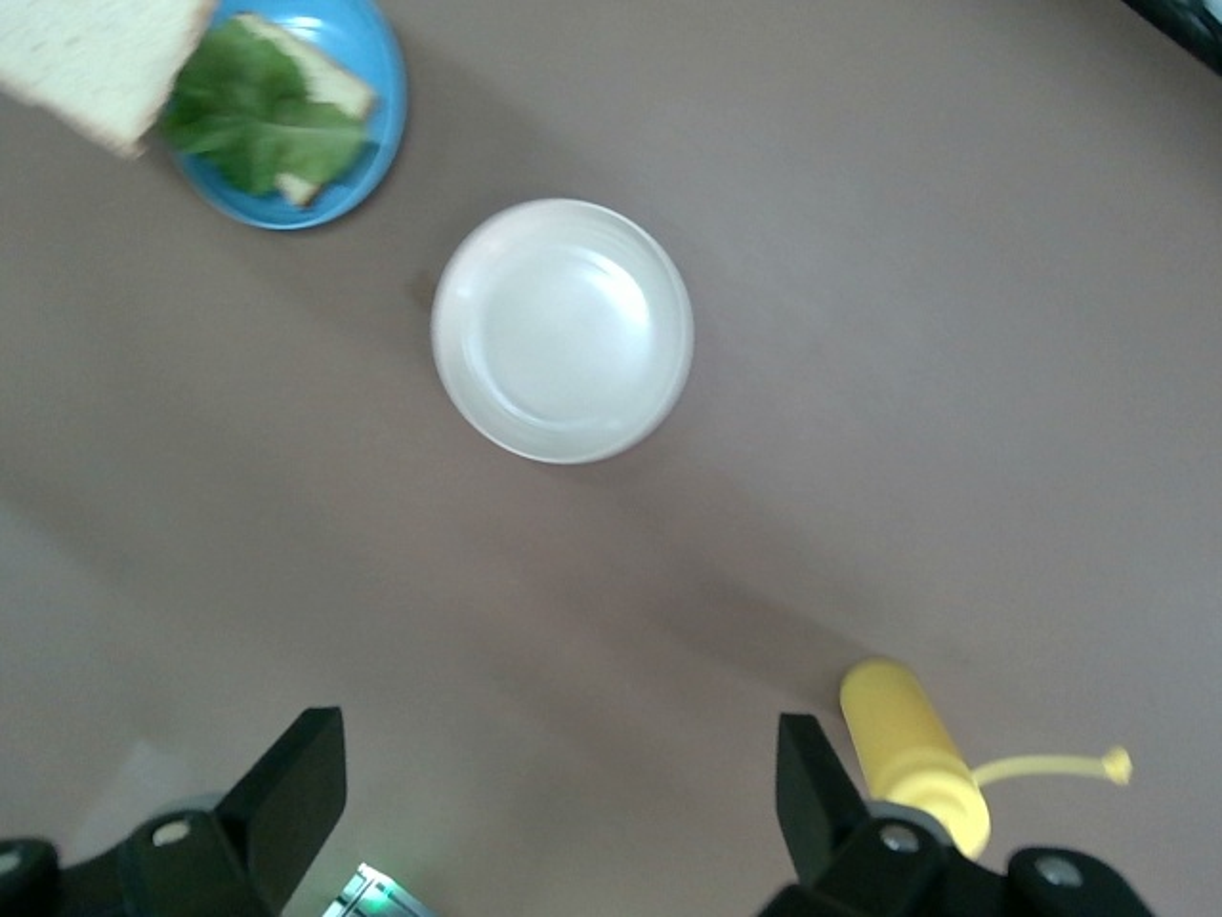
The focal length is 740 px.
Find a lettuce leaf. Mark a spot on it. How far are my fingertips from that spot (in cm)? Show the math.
Where the fingertips would meet: at (567, 730), depth ≈ 16.4 cm
Lettuce leaf: at (239, 113), depth ≈ 56.9 cm
Ahead = object depth − fingertip depth = 56.9 − 16.4 = 40.5 cm
Right of the fingertips ≈ -28.2 cm
Down from the fingertips ≈ -33.0 cm
Distance = √(ahead² + right² + down²) = √(40.5² + (-28.2)² + (-33.0)²) = 59.4 cm
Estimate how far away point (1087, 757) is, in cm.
58.3
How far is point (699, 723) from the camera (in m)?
0.625
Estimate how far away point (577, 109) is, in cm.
56.5
